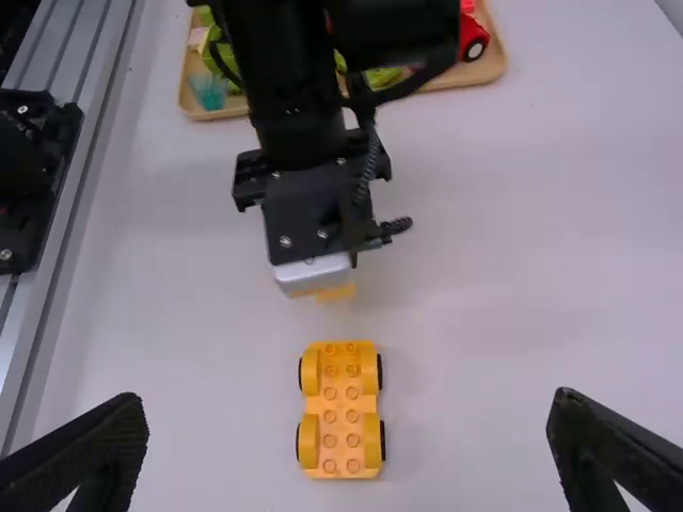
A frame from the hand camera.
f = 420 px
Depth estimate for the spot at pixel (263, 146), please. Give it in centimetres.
Looks like 25.2 cm.
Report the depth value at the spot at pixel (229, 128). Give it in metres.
0.466 m.
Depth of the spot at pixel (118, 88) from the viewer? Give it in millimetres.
Somewhere near 511 mm.
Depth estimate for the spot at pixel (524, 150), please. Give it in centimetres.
41.3 cm, roughly.
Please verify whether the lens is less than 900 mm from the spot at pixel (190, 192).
yes
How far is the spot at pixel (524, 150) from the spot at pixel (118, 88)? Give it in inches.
Best guess: 18.8 in.
